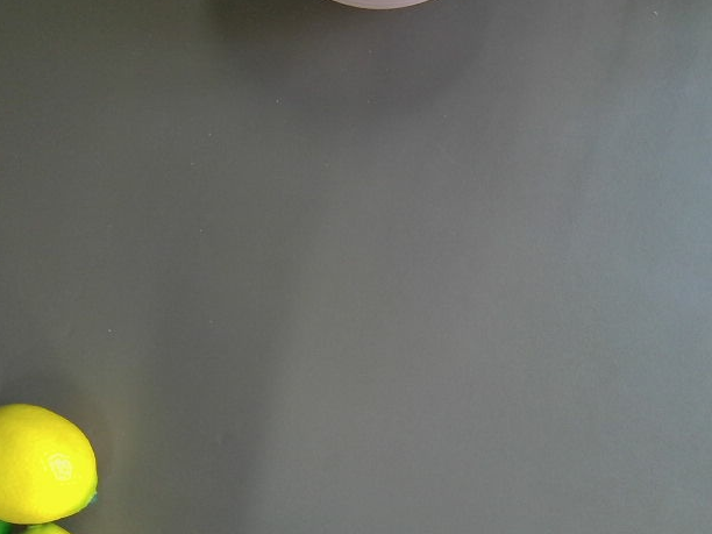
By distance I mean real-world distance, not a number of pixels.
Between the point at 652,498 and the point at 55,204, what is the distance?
1.554ft

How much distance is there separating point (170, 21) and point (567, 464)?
0.425m

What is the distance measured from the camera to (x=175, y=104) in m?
0.382

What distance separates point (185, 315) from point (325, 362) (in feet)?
0.340

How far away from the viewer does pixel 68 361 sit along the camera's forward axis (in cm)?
37.9

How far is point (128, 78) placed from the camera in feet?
1.252

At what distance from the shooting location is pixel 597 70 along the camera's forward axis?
38.8 cm

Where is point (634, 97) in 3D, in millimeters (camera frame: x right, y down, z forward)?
(203, -124, 388)

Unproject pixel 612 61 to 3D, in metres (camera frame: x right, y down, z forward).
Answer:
(0.187, -0.150, 0.388)

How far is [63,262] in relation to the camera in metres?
0.379

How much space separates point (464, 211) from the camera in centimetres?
38.5

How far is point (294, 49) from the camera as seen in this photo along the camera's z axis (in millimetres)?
384

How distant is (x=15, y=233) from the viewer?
0.379 m

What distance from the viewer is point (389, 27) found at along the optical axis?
38.6 centimetres

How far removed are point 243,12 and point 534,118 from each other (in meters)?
0.222

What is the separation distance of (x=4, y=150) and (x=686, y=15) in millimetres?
502

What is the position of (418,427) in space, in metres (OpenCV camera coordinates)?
(0.044, 0.114, 0.382)

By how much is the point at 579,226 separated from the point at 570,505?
20.0cm
